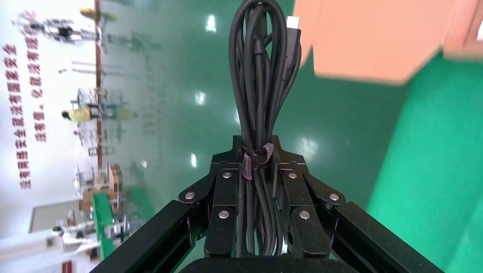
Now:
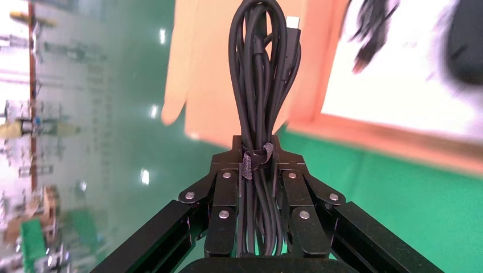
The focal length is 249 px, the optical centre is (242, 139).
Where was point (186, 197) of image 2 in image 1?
on the gripper
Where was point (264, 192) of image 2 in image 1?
moved
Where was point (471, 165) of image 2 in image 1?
out of view
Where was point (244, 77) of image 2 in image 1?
moved
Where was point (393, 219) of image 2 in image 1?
out of view
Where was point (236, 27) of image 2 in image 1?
moved
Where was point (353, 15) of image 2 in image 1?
out of view
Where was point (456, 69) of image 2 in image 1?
out of view
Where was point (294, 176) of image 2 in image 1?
on the gripper
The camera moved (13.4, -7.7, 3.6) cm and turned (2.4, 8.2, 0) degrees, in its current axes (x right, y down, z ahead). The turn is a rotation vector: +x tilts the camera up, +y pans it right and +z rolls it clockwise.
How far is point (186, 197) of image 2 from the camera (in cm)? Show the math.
Same point in image 1: it moves with the camera, so can't triangulate
Estimated depth: about 10.6 cm
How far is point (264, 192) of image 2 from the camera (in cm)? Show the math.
Same point in image 1: it moved, so can't triangulate
Estimated depth: about 14.9 cm
